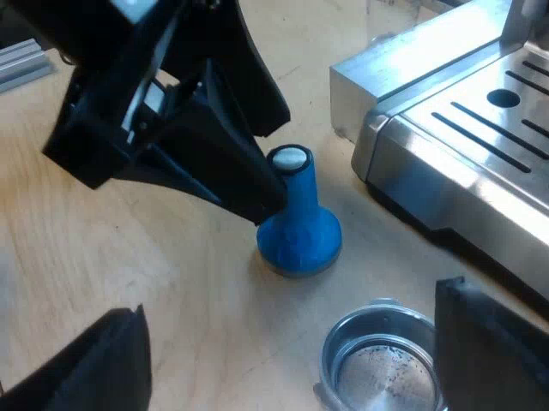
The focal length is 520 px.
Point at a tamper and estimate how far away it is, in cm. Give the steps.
Position in the image: (298, 223)
Edges: (299, 145), (299, 276)
Span in the image = 276 - 145 = 131 px
True span ≈ 7.6 cm
Depth = focal length · true span / span in the image = 520 · 7.6 / 131 = 30.2 cm
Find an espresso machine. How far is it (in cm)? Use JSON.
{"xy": [463, 146], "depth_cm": 28.2}
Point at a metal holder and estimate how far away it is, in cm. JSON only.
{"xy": [382, 360], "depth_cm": 24.4}
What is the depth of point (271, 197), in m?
0.224
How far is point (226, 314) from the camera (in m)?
0.291
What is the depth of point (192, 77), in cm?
18.5
